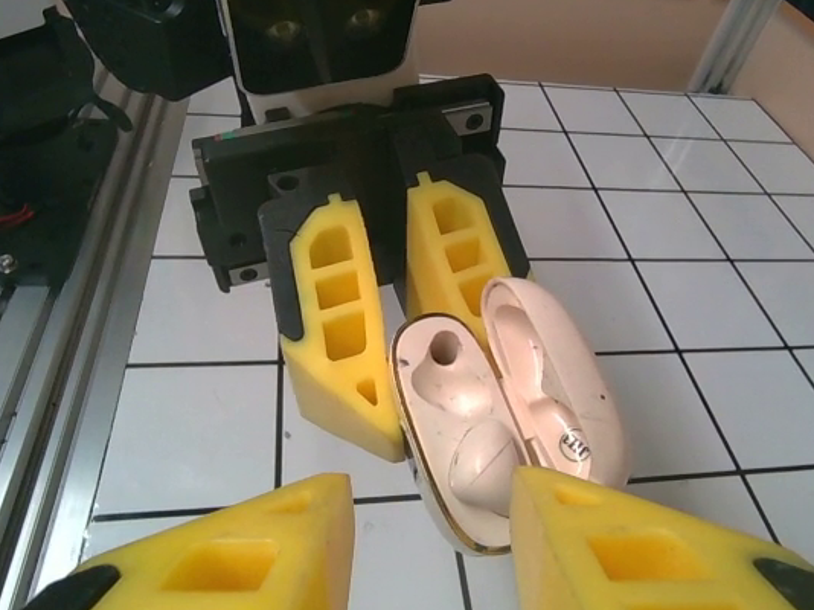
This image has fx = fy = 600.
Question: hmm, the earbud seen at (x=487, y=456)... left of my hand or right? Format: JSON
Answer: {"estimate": "right"}

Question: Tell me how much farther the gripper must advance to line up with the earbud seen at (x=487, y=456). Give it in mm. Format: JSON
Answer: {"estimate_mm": 22}

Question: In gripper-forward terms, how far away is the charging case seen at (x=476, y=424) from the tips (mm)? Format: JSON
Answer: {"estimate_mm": 33}

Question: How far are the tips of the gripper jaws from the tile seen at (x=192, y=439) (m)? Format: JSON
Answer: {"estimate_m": 0.306}

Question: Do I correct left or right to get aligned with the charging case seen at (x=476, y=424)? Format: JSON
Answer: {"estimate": "right"}

